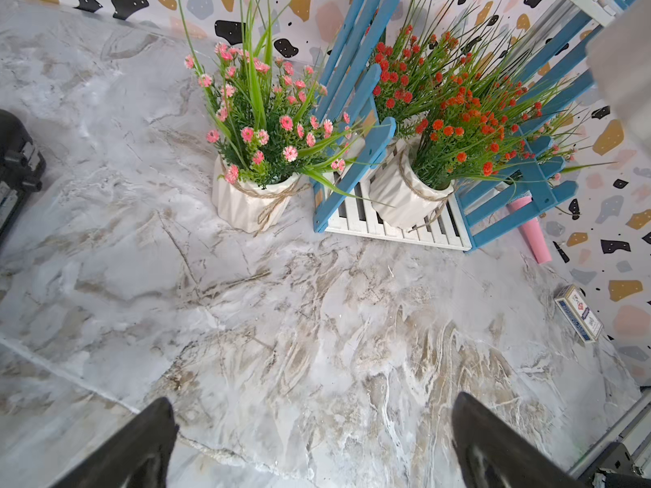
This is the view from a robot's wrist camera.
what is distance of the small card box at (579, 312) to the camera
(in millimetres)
around 527 mm
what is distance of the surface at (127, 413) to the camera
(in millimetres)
around 213 mm
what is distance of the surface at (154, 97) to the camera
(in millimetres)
around 346 mm
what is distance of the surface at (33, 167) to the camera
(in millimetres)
around 236 mm
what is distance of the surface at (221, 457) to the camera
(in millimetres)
around 227 mm
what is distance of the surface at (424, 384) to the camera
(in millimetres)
around 343 mm
